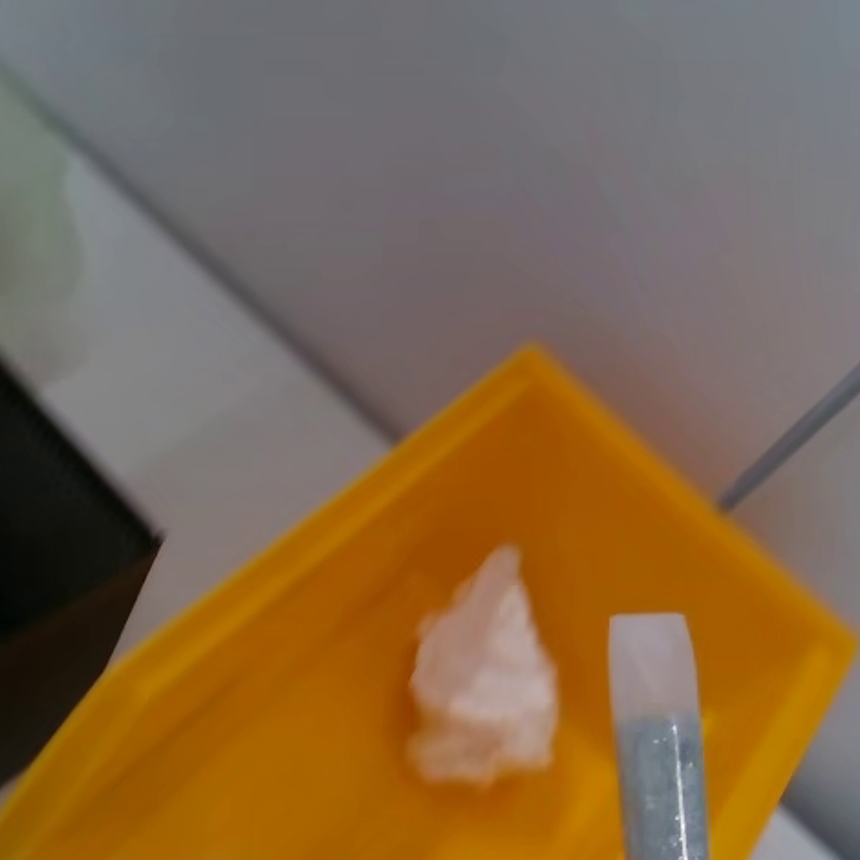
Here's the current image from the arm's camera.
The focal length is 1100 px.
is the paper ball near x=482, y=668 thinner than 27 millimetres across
No.
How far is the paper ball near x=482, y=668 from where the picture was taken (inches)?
14.4 inches.
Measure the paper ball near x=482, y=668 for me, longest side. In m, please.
0.075 metres.
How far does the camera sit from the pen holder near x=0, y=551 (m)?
0.330 metres.
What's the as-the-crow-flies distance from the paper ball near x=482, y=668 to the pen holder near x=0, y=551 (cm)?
15.6 centimetres.
